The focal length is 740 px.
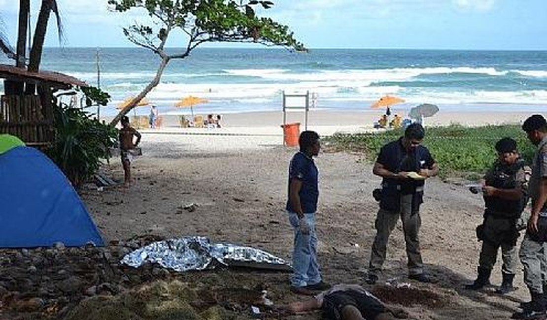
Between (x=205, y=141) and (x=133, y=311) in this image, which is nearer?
(x=133, y=311)

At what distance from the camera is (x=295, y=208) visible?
646 cm

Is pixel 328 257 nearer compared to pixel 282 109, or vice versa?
pixel 328 257

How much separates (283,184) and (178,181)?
1.93m

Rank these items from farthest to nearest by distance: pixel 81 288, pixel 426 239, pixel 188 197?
pixel 188 197 → pixel 426 239 → pixel 81 288

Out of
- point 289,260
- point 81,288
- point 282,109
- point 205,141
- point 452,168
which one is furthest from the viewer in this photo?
point 282,109

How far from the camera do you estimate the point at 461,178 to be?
14.1m

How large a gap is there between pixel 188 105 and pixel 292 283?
976 inches

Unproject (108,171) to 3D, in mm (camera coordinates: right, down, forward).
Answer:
(-3314, 232, 14742)

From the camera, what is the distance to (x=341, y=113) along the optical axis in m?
33.2

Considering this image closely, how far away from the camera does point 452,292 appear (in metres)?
6.88

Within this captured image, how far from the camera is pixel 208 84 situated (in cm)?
5012

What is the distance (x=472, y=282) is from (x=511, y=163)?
1363 mm

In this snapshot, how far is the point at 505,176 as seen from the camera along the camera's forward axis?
22.1ft

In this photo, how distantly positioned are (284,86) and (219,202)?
38.9 meters

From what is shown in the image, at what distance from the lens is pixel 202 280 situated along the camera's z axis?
21.4 feet

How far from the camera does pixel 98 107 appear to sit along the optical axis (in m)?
18.5

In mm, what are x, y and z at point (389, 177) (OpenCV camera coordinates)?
(1106, 171, 7008)

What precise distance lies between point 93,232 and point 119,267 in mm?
1254

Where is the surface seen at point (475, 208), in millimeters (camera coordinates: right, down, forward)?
(3212, 763, 11680)

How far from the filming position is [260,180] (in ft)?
45.2

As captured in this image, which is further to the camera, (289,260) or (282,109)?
(282,109)

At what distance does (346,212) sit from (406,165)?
13.1 ft
